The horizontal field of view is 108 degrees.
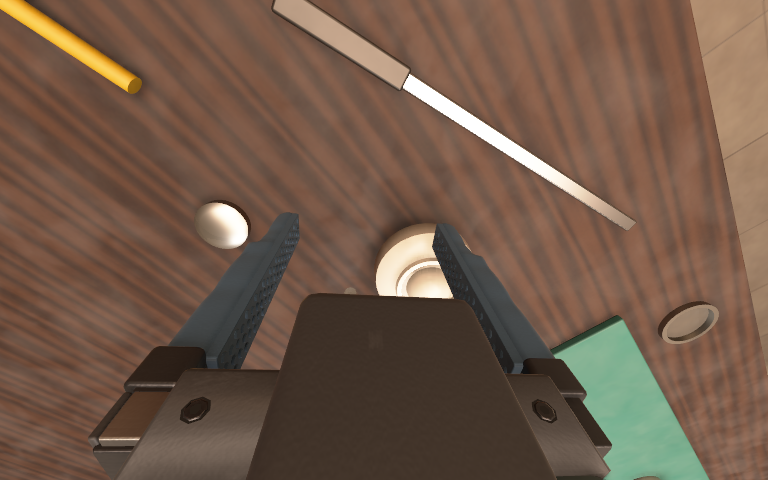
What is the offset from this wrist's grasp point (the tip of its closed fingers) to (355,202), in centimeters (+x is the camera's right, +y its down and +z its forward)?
(-1.1, -2.2, 3.3)

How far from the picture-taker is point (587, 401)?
320 mm

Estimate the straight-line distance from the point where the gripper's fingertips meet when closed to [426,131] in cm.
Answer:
7.6

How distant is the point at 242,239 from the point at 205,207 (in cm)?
3.1

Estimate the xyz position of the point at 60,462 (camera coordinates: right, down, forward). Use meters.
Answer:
(-0.382, 0.263, 0.330)

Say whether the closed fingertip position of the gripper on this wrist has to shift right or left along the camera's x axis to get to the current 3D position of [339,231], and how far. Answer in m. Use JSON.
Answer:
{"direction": "left", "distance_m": 0.024}

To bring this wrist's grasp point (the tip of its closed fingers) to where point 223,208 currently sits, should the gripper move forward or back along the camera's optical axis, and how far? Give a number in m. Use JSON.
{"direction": "forward", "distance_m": 0.022}

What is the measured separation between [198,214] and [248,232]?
0.03 m

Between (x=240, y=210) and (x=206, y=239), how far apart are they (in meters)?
0.03

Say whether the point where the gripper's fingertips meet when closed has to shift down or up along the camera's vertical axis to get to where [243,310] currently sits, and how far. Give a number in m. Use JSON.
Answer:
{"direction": "down", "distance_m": 0.028}

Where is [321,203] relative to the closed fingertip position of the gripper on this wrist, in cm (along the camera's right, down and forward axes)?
(-3.5, -2.1, 3.2)

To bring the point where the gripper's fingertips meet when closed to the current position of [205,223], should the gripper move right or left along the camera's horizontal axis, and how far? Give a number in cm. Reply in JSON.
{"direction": "left", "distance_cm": 11.4}

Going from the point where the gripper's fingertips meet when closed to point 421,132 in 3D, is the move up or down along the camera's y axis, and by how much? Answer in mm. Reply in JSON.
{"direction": "up", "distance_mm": 65}

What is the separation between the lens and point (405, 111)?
176 millimetres

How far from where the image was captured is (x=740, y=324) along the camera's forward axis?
0.939 ft

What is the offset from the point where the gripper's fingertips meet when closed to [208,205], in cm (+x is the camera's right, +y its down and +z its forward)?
(-11.0, -1.8, 2.1)

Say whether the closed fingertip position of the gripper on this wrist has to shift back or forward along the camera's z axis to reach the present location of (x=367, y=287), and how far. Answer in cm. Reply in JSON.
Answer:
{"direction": "forward", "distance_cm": 6.9}

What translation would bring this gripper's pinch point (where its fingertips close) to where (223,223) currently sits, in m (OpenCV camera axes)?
(-0.102, -0.006, 0.026)

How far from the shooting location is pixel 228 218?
0.631 ft

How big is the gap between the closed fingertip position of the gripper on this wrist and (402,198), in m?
0.05
